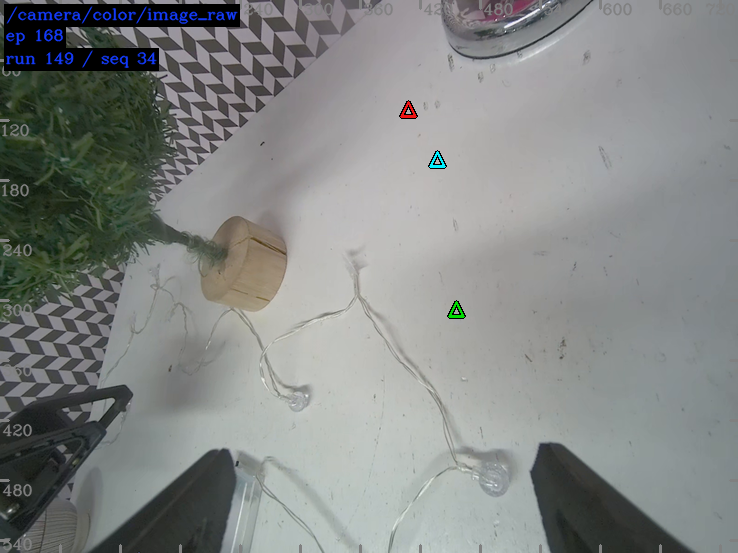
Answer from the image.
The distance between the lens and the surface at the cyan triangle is 273mm.
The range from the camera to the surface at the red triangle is 313mm.
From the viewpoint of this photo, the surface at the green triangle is 224mm away.
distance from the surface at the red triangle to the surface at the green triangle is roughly 199mm
